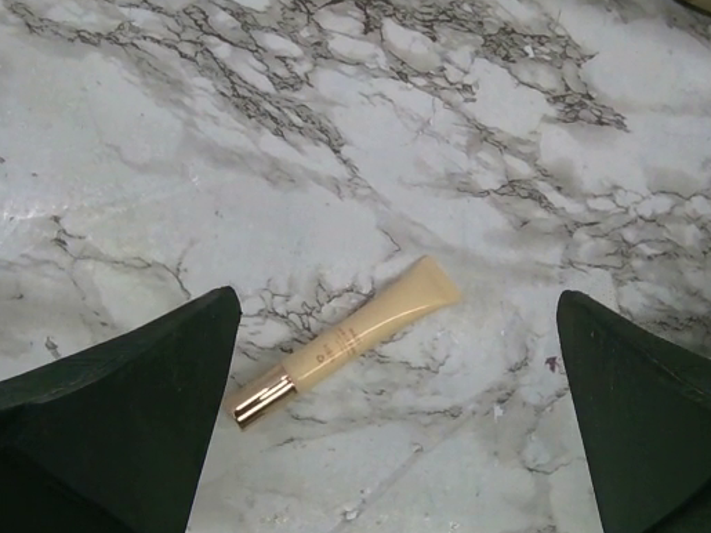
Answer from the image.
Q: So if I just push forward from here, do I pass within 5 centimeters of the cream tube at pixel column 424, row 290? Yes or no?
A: no
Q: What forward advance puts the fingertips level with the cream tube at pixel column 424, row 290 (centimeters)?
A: 7.9 centimeters
